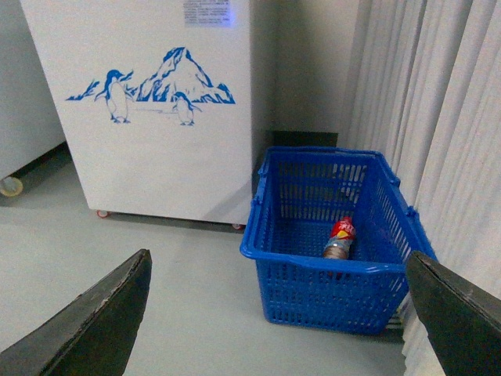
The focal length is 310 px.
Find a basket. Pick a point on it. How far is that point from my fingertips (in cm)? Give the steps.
Where the fingertips would meet: at (275, 261), depth ≈ 10.0 cm
Basket: at (290, 297), depth ≈ 62.1 cm
Ahead = object depth - fingertip depth = 62.1 - 10.0 = 52.1 cm
Right of the fingertips ≈ 7.0 cm
Down from the fingertips ≈ 18.8 cm
Distance = √(ahead² + right² + down²) = √(52.1² + 7.0² + 18.8²) = 55.8 cm
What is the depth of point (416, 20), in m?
0.575
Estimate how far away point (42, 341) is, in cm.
6.3
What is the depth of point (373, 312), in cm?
59.5
